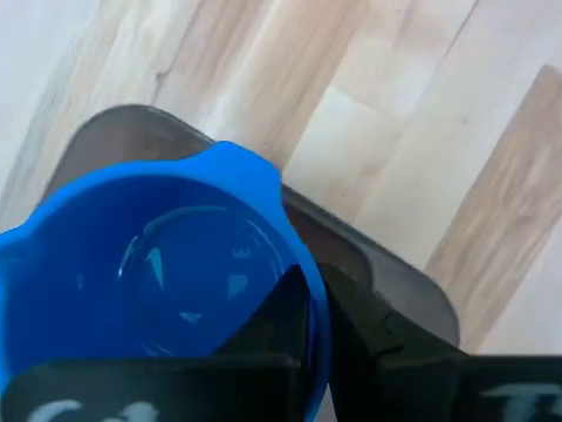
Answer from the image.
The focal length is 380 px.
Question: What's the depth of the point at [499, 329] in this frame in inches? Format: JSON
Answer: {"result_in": 7.7}

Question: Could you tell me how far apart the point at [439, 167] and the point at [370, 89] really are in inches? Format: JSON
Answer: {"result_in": 2.0}

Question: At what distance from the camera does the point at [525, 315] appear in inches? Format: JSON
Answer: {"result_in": 7.7}

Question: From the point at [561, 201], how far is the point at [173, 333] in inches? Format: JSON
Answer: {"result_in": 7.6}

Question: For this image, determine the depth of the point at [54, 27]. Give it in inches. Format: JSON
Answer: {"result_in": 7.7}

